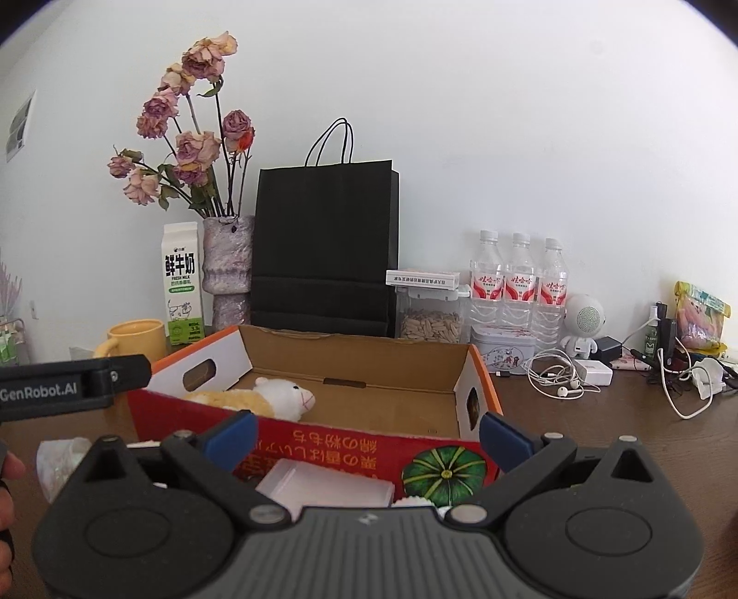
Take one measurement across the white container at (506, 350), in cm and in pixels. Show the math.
True size ≈ 6.9 cm
Edge pixels: (500, 371), (504, 328)
Size in pixels = √((504 − 500)² + (371 − 328)²) = 43 px
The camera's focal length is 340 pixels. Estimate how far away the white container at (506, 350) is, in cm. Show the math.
Distance = focal length × true size ÷ size in pixels = 340 × 6.9 ÷ 43 = 54.6 cm
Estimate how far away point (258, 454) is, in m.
0.243
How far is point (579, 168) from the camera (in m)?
0.526
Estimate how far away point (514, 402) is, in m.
0.422
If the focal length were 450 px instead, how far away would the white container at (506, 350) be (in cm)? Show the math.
Distance = focal length × true size ÷ size in pixels = 450 × 6.9 ÷ 43 = 72.2 cm
